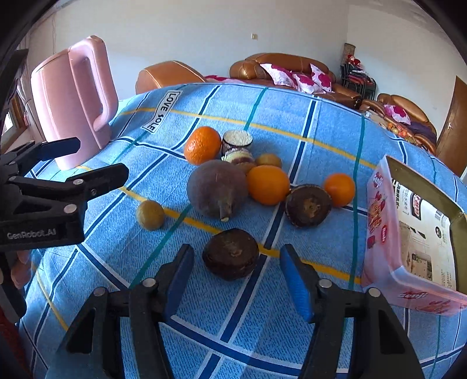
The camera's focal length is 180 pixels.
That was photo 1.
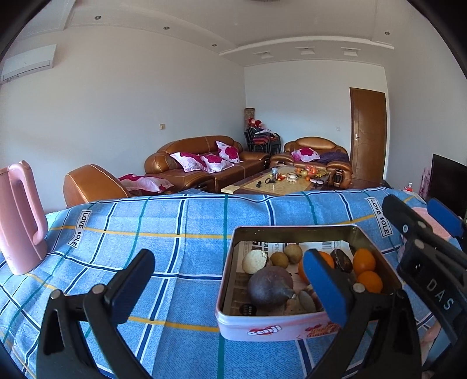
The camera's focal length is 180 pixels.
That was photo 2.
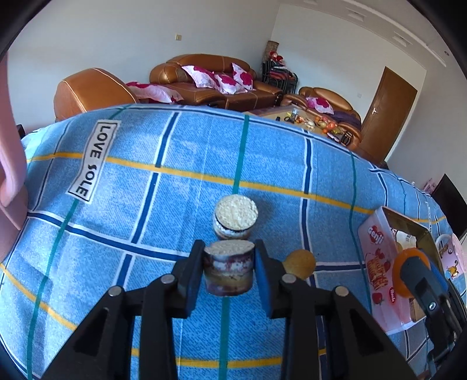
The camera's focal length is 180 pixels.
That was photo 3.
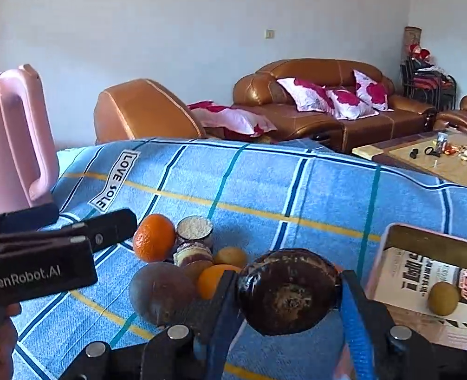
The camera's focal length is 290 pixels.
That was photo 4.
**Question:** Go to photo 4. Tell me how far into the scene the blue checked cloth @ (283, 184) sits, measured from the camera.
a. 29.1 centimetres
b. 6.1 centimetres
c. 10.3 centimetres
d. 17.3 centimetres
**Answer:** a.

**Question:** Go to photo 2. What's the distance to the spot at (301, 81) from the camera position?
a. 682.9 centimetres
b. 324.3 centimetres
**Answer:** b.

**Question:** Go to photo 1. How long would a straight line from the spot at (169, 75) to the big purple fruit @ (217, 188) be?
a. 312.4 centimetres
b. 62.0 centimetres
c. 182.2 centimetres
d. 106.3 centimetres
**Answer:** d.

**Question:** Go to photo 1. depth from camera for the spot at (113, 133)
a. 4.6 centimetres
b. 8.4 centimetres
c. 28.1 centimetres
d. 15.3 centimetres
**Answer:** c.

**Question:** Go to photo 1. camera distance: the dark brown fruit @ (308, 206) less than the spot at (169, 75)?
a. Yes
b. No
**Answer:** a.

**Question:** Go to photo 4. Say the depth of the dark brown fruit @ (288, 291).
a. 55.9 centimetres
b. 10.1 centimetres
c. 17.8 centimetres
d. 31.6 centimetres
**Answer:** b.

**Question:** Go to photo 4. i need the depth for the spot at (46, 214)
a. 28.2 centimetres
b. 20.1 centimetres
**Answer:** b.

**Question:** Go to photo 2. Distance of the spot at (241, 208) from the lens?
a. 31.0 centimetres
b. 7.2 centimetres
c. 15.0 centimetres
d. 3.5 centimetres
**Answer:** a.

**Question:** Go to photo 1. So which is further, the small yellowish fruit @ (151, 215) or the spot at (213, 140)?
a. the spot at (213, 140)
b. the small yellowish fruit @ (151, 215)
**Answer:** a.

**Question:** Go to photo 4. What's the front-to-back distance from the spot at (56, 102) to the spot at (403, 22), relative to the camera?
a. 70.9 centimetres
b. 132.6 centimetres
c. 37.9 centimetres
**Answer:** b.

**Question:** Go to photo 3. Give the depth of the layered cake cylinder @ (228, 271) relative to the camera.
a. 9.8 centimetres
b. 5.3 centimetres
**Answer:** a.

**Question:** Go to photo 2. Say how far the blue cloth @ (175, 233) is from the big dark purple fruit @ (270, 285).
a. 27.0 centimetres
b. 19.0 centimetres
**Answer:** b.

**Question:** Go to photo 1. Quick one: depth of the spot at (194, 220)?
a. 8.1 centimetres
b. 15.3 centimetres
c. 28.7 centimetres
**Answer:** b.

